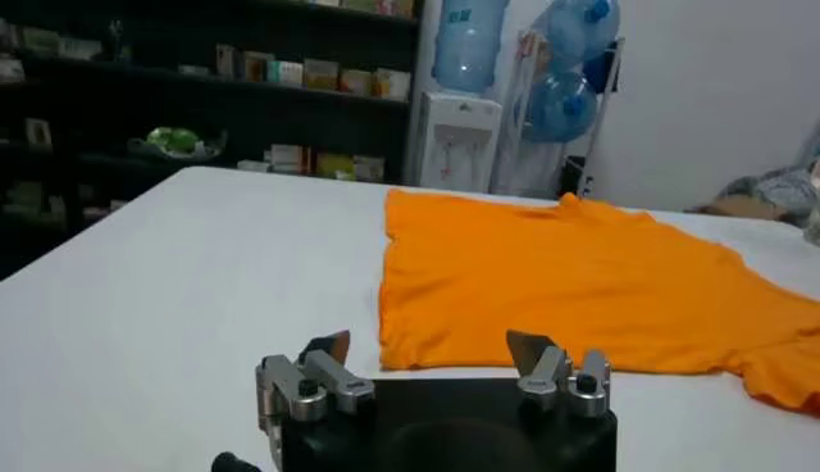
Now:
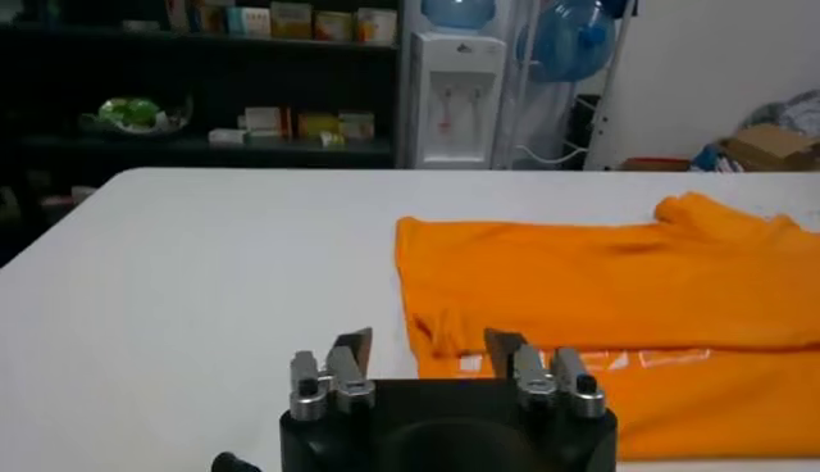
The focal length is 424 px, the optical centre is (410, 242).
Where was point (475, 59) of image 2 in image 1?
[475, 117]
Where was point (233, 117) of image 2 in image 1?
[260, 151]
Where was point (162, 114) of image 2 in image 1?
[200, 143]
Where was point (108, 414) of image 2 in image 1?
[188, 285]
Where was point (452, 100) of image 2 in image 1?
[453, 150]
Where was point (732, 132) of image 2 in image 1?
[711, 201]
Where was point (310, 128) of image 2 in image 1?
[327, 166]
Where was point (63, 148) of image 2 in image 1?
[112, 165]
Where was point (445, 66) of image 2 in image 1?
[448, 121]
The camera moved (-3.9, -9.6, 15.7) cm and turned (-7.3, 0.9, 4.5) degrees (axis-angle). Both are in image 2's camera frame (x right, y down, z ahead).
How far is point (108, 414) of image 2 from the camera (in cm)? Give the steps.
Same point in image 1: (188, 285)
Lens distortion: small
Corrected for the turn = (188, 285) rotated by (7.3, -0.9, -4.5) degrees = (183, 249)
Disparity in y = 249 - 414 = -165 px
Pixels from centre = 249 - 242 = 7 px
Depth = (focal length * move down - pixels from centre * move ahead) / disparity = (424 * (-9.6) - 7 * 15.7) / (-165) = (-4070.4 - 109.9) / (-165) = -4180.3 / (-165) = 25.3 cm
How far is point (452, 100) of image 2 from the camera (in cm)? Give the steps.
Same point in image 1: (453, 150)
Lens distortion: small
Corrected for the turn = (453, 150) rotated by (7.3, -0.9, -4.5) degrees = (438, 89)
Disparity in x = 438 - 452 = -14 px
Pixels from centre = 438 - 410 = 28 px
Depth = (focal length * move right - pixels from centre * move ahead) / disparity = (424 * (-3.9) - 28 * 15.7) / (-14) = (-1653.6 - 439.6) / (-14) = -2093.2 / (-14) = 149.5 cm
